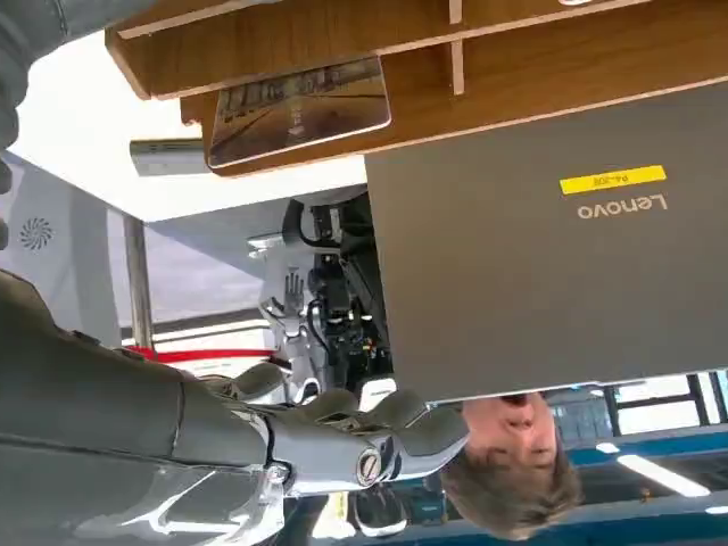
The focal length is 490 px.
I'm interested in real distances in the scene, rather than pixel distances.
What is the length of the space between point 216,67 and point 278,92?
0.073ft

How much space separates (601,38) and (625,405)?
5949mm

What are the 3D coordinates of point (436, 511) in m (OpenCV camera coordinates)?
(0.599, 1.993, 4.110)

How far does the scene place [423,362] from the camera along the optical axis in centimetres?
33.2

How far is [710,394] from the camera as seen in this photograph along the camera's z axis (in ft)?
17.146

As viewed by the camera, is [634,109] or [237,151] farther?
[634,109]

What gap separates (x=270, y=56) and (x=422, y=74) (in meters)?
0.058

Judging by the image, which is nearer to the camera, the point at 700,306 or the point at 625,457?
the point at 700,306

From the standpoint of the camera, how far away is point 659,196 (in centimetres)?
35.5

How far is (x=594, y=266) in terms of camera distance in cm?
34.2

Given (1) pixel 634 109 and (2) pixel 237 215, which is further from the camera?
(2) pixel 237 215

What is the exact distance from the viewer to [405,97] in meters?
0.179

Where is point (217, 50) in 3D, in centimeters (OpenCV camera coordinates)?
(-4.7, -7.1, 15.5)

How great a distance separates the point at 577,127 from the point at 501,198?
0.084m

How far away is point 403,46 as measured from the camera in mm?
152

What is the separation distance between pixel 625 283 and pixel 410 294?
14.3 centimetres

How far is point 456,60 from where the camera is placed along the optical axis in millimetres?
158

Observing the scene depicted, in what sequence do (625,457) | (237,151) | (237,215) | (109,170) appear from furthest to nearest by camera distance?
(625,457) → (237,215) → (109,170) → (237,151)

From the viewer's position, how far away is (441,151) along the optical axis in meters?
0.389

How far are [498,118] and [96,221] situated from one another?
147.5 cm

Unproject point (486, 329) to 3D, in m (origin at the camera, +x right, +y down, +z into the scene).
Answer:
(0.082, 0.038, 0.335)

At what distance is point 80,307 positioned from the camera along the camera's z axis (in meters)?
1.265

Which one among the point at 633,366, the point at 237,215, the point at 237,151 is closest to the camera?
the point at 237,151
